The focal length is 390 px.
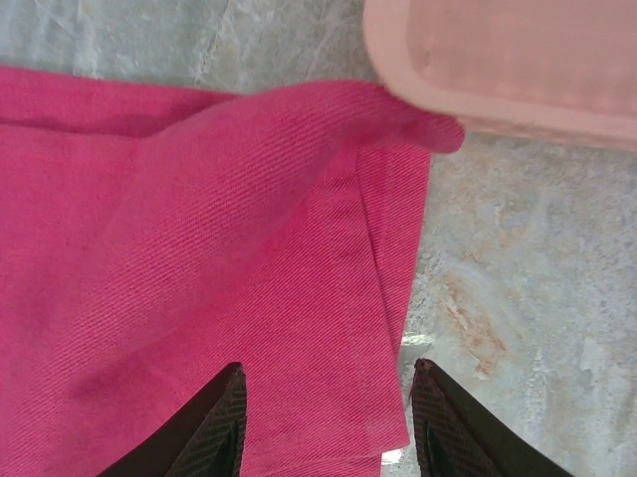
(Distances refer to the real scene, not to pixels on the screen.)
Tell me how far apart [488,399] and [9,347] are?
0.235 meters

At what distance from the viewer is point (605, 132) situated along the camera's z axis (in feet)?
0.305

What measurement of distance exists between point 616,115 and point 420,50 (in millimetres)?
91

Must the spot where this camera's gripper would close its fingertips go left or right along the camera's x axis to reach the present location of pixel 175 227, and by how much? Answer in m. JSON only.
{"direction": "left", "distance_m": 0.045}

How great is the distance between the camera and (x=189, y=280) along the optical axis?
0.122 m

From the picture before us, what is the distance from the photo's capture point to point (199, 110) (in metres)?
0.168

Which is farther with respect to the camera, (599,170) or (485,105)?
(599,170)

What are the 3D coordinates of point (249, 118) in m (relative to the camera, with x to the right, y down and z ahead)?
(-0.020, -0.034, 0.109)

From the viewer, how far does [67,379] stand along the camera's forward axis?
0.136 meters

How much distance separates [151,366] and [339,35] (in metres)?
0.172

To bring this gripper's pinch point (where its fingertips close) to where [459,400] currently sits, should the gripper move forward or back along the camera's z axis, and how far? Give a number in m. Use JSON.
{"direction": "back", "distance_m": 0.024}

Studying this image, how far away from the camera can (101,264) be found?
12.6 cm

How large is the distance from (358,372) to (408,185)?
93 millimetres

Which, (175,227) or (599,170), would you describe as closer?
(175,227)

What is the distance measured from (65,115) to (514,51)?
0.196m

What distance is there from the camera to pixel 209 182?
0.362 ft

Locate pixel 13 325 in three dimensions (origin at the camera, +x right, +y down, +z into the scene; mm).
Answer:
(-147, 41, 184)

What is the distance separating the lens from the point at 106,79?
16.6 centimetres

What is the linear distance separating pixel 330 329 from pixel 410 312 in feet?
0.128

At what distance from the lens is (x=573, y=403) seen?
0.196m

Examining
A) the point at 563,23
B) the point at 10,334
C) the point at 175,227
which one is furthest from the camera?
the point at 10,334

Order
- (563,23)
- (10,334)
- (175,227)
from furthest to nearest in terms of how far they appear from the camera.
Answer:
(10,334)
(563,23)
(175,227)

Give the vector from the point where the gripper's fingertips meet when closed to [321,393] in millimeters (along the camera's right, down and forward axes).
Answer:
(-2, 41, 98)

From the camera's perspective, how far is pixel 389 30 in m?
0.088

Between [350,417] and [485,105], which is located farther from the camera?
[350,417]

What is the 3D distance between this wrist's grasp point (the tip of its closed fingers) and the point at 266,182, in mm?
55

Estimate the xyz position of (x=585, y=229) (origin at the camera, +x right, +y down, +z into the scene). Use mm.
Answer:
(123, -5, 181)
